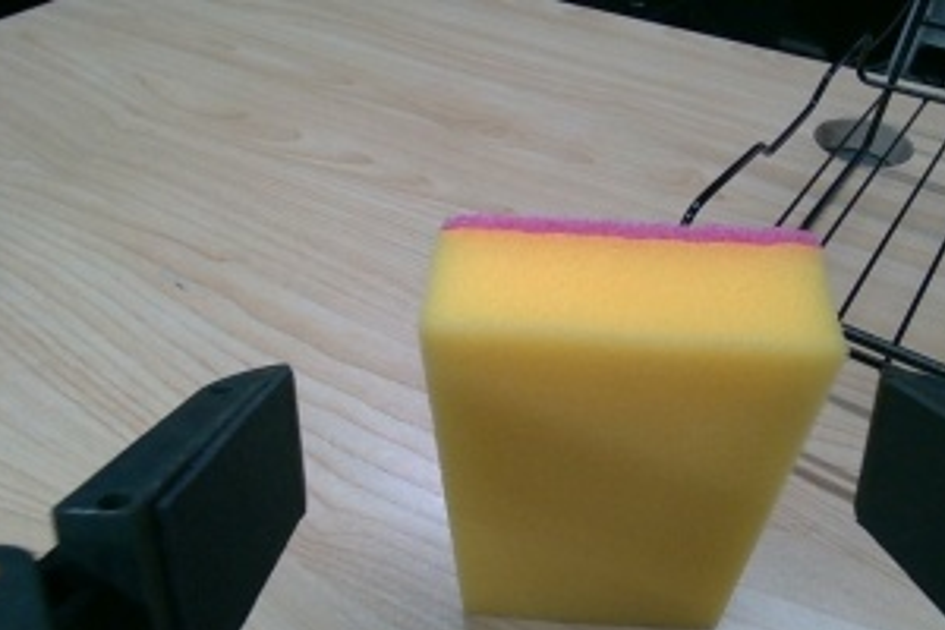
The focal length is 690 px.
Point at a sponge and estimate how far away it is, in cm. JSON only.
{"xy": [622, 417], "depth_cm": 12.3}
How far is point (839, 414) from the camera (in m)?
0.234
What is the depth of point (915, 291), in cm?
28.3
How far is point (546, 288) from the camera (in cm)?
11.6
